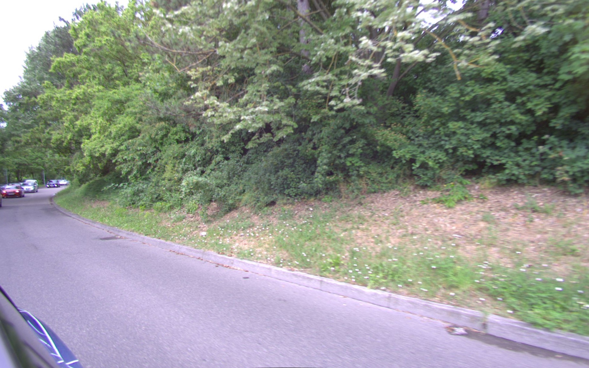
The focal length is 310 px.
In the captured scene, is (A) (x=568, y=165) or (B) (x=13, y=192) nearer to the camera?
(A) (x=568, y=165)

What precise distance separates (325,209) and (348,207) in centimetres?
54

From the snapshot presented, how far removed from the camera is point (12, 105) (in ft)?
93.5

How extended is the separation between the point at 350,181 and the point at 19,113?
39.2 meters

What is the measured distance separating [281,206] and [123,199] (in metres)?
8.86

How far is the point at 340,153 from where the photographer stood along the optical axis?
23.5ft

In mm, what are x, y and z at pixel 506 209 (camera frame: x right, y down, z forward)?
(3550, 417, 5018)

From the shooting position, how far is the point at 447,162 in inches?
249

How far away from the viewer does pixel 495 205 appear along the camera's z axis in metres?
5.18

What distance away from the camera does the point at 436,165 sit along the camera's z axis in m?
6.18

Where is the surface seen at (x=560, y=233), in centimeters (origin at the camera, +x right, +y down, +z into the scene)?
(364, 66, 412)

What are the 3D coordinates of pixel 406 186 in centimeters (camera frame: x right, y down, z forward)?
(258, 7, 675)

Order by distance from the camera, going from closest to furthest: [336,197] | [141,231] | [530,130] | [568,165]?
1. [568,165]
2. [530,130]
3. [336,197]
4. [141,231]

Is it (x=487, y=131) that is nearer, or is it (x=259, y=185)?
(x=487, y=131)

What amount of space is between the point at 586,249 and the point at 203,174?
9313 millimetres

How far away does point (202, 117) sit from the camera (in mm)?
8439

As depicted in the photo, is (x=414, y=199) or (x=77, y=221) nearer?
(x=414, y=199)

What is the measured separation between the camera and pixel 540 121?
213 inches

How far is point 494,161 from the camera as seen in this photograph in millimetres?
6776

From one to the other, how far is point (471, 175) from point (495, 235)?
93.2 inches

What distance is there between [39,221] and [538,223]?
17.7m

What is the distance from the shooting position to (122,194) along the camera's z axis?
1333 cm

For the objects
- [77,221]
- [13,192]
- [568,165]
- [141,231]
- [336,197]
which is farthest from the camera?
[13,192]
